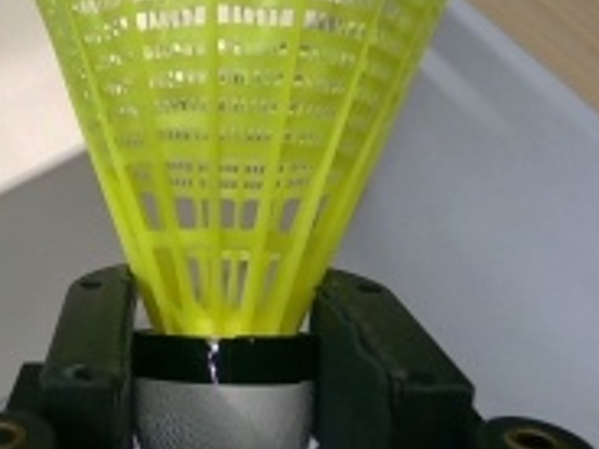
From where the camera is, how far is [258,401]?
9.1 centimetres

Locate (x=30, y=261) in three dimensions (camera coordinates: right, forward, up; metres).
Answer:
(-0.078, 0.195, -0.011)

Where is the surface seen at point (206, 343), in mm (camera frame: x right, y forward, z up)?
(-12, 90, -15)

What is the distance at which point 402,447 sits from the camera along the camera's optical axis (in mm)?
75

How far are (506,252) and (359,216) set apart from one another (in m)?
0.064

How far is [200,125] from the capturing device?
8.6 cm

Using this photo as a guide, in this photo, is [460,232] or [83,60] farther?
[460,232]

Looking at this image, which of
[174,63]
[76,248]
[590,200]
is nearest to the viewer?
[174,63]

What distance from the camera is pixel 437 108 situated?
36.7cm

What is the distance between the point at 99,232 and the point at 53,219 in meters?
0.024

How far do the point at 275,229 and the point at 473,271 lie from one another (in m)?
0.247

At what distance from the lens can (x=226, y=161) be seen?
0.288 feet

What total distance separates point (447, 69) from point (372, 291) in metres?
0.298

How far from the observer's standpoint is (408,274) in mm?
323

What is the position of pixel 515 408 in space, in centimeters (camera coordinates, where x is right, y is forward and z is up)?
(8.4, 29.8, -7.3)

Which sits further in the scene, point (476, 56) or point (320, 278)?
point (476, 56)

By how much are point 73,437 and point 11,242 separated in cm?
12.4

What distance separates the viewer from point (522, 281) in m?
0.326

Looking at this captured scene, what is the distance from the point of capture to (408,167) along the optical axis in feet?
1.147

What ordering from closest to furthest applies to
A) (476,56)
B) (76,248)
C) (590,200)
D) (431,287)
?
1. (76,248)
2. (431,287)
3. (590,200)
4. (476,56)

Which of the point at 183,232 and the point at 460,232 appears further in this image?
the point at 460,232

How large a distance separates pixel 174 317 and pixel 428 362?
3.3 cm

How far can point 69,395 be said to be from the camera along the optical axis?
0.069m
